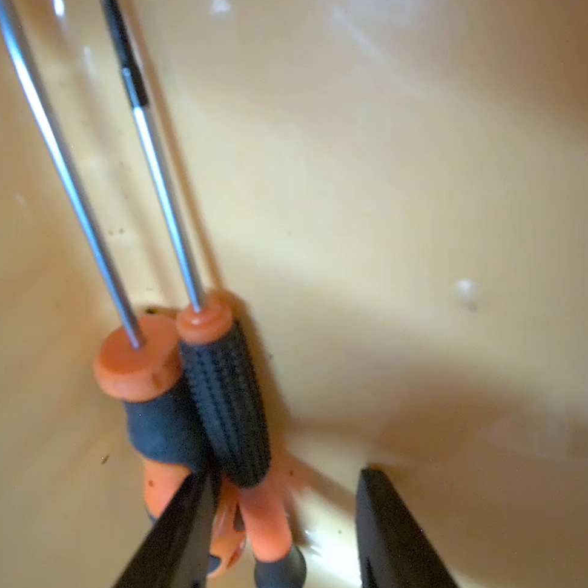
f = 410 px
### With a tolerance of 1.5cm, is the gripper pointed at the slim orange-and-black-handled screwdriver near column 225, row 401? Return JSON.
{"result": false}

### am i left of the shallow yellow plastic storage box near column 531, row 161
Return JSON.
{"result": true}

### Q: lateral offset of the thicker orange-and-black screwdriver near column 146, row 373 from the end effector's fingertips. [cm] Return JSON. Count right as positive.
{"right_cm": -3.0}

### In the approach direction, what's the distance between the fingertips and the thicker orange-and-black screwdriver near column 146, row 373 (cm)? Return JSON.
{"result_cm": 0.6}

